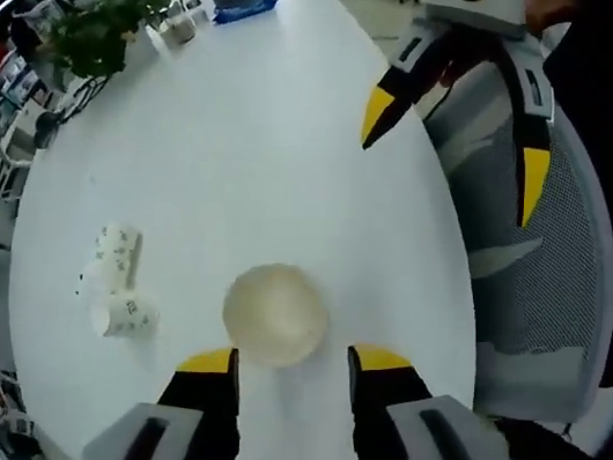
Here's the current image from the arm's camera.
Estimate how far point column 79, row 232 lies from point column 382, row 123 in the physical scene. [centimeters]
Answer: ~51.8 centimeters.
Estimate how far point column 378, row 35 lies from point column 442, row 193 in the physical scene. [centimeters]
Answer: ~216.6 centimeters.
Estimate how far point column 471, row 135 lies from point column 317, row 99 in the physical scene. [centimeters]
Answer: ~24.4 centimeters.
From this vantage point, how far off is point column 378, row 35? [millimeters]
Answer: ~1577 millimeters.
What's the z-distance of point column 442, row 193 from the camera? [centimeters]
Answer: ~27.7 centimeters.
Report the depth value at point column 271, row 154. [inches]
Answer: ~12.2 inches.
